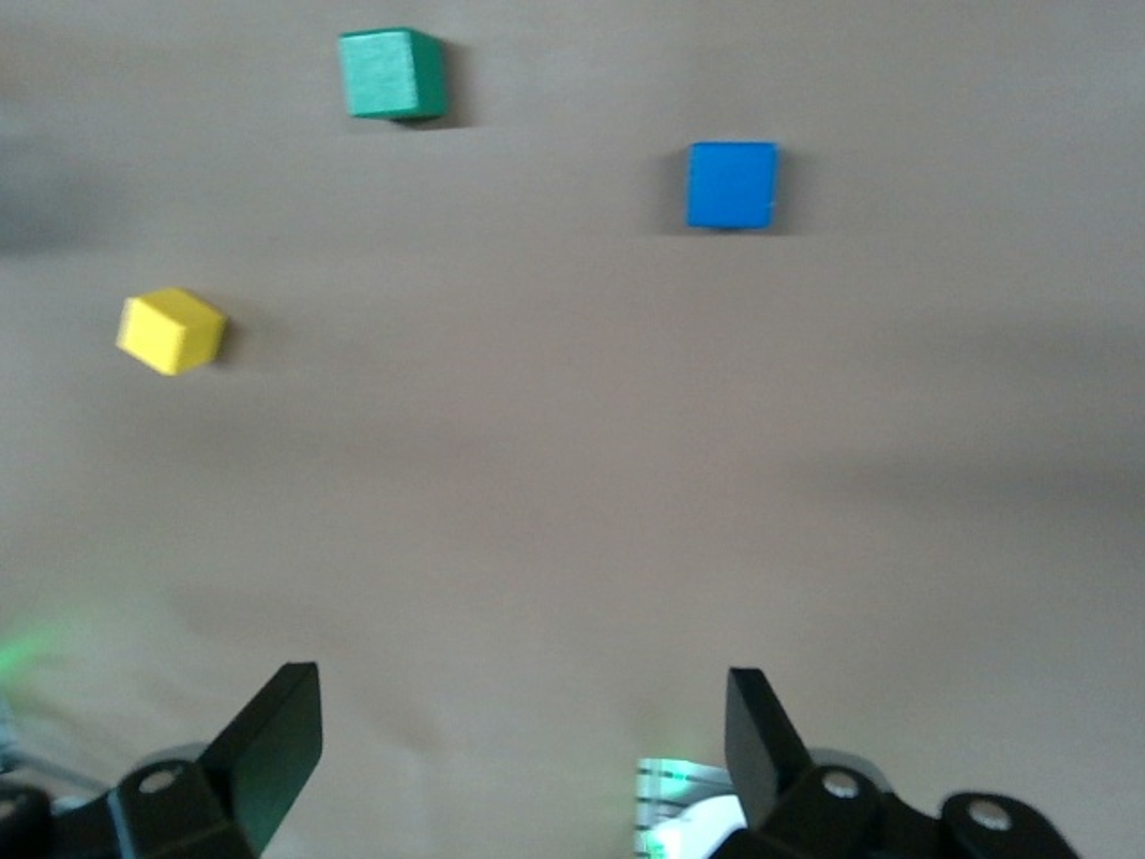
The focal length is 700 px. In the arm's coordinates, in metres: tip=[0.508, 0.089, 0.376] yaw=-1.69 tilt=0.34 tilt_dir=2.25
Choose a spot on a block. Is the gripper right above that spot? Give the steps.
Block: pixel (390, 67)
Going straight down, the gripper lands at: (680, 338)
Offset right in the image: about -0.187 m
Offset up in the image: about 0.179 m
Image right, in the arm's axes = (cos(yaw), sin(yaw)) = (cos(-1.69), sin(-1.69)) = (-0.119, -0.993)
Image up, in the arm's axes = (-sin(yaw), cos(yaw)) = (0.993, -0.119)
Move = offset right * image right + offset up * image up = -0.187 * (-0.119, -0.993) + 0.179 * (0.993, -0.119) = (0.200, 0.164) m
Goal = tip + move = (0.508, 0.089) + (0.200, 0.164) = (0.708, 0.253) m
Length of the move = sqrt(0.200^2 + 0.164^2) = 0.259 m
Lined up (within 0.02 m)? 0.259 >= 0.02, so no
